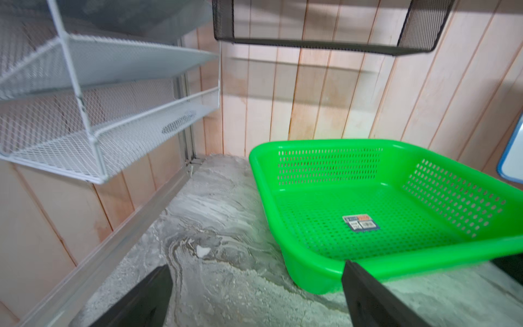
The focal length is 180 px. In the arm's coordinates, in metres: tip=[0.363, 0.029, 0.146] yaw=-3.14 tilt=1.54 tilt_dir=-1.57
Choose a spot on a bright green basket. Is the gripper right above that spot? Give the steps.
Bright green basket: at (445, 214)
Spot straight below the gripper: below the image
Offset right in the image ~ 0.338 m
Offset up in the image ~ 0.185 m
Image right, in the arm's axes = (cos(yaw), sin(yaw)) = (cos(-3.14), sin(-3.14)) = (-1.000, -0.002)
Image up, in the arm's axes = (-sin(yaw), cos(yaw)) = (0.002, -1.000)
Move = offset right * image right + offset up * image up = 0.338 * (-1.000, -0.002) + 0.185 * (0.002, -1.000) = (-0.338, -0.186) m
Goal = tip + move = (0.363, 0.029) + (-0.338, -0.186) = (0.025, -0.157) m
Distance to move = sqrt((-0.338)**2 + (-0.186)**2) = 0.386 m
Lined up (within 0.02 m)? 0.386 >= 0.02, so no
